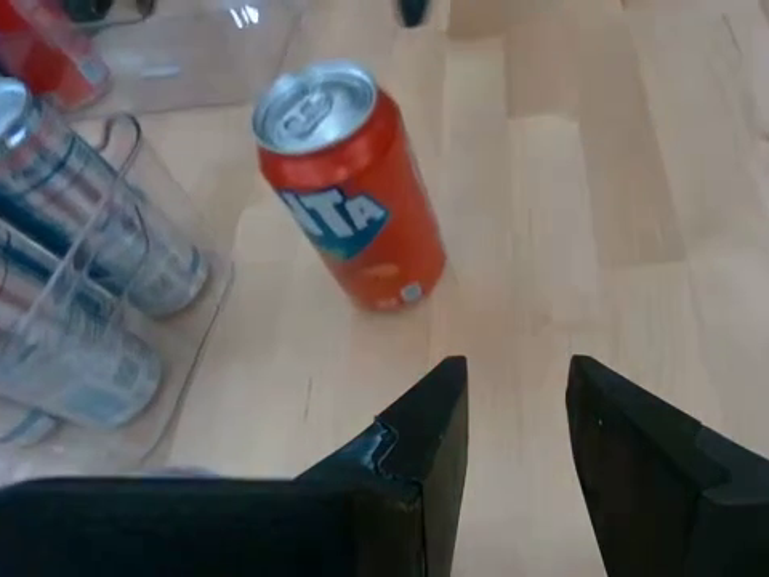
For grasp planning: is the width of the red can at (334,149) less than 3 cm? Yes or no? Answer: No
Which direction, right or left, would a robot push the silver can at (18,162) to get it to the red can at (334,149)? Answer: Right
